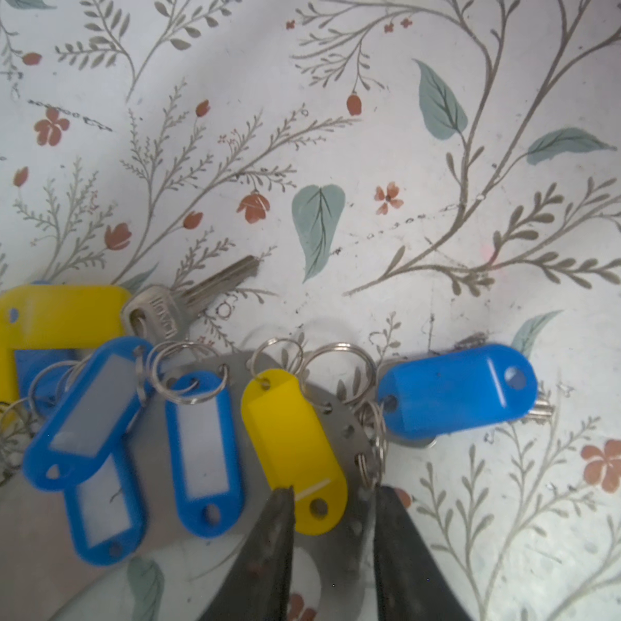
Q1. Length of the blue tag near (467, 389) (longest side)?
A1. 4.6cm

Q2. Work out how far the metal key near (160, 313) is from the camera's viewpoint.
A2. 12.7cm

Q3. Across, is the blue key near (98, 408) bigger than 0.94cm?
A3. Yes

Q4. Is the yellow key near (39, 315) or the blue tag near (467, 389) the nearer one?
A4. The blue tag

